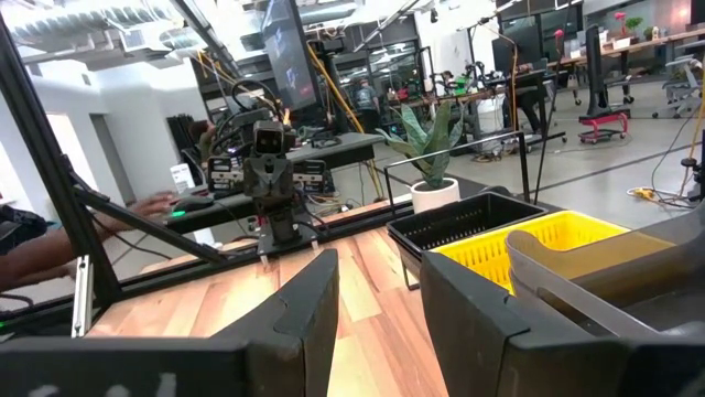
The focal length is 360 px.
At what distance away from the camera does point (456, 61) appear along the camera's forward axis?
4.640 metres

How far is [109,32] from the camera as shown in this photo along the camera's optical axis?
13.483 ft

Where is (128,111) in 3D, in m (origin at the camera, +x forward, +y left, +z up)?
(4.531, 2.850, 1.122)

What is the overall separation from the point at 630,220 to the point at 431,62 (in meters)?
3.149

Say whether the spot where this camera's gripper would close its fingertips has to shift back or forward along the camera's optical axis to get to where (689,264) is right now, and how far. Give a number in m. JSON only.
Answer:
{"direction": "forward", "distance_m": 0.138}

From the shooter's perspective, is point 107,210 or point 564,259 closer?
point 564,259

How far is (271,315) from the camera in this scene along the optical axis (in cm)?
6.5

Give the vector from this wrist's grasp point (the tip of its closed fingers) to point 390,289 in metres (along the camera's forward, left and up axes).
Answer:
(0.406, -0.047, -0.111)

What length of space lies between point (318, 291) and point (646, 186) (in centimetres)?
333.4

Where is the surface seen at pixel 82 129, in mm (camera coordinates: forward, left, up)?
(4194, 3193, 831)

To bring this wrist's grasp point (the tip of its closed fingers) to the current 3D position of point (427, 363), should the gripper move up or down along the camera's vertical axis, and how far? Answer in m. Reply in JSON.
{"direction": "down", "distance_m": 0.147}

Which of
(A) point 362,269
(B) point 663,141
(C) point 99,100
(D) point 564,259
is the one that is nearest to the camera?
(D) point 564,259

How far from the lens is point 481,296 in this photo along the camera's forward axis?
0.242 ft

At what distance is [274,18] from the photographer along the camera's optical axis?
3.931ft

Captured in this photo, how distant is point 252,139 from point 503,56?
409.2 centimetres

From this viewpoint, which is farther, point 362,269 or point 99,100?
point 99,100

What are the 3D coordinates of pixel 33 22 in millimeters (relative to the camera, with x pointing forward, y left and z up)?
(3566, 3195, 1782)

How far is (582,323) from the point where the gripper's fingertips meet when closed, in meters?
0.116

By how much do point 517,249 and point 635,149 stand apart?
4.250 meters

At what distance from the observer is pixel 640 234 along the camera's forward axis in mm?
243

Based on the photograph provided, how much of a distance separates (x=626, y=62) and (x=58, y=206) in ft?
19.232

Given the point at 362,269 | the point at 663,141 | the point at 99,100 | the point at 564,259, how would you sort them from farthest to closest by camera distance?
the point at 99,100 > the point at 663,141 > the point at 362,269 > the point at 564,259

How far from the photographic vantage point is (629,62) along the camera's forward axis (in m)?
4.575

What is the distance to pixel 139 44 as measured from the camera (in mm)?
4279

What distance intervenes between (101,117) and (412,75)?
13.151ft

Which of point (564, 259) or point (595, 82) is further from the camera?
point (595, 82)

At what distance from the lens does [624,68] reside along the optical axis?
4.521m
